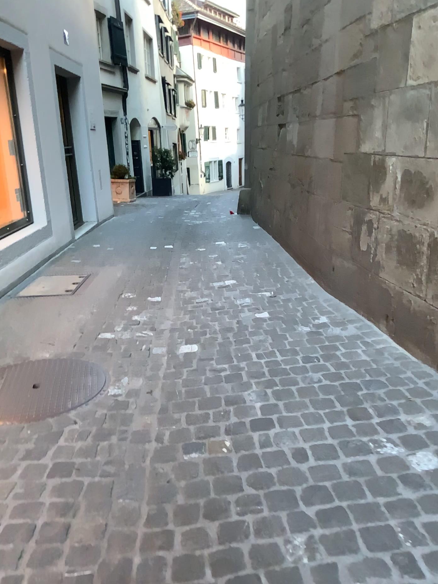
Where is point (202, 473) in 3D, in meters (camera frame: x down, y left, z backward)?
(0.68, 0.06, -1.89)

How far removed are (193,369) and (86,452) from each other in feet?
2.72

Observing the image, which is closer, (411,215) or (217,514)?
(217,514)

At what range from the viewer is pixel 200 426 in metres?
2.20

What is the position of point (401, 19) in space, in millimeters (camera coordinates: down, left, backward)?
(-1436, -962, -2644)

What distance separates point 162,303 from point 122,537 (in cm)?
235

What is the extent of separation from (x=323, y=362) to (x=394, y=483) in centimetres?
98

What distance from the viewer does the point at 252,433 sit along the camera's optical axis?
2.11 m

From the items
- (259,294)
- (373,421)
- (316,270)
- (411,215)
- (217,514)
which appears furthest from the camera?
(316,270)

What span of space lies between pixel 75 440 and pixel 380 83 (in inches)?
98.9

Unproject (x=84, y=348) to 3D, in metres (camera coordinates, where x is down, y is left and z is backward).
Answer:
(0.34, 0.82, -3.09)

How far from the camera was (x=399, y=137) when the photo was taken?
2729 millimetres

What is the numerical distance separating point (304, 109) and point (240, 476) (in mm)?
3535

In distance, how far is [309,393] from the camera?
239 cm

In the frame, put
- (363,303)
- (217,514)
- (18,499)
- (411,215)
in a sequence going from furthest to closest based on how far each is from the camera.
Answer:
(363,303), (411,215), (18,499), (217,514)

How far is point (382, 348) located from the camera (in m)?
2.79

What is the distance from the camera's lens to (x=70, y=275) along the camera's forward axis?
15.3 ft

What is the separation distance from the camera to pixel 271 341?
3.02 m

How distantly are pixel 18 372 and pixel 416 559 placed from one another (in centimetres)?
215

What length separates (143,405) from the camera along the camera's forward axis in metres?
2.42

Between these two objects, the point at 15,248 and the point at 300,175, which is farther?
the point at 300,175

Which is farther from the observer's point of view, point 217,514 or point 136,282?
point 136,282

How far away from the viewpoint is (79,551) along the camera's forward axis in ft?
5.15
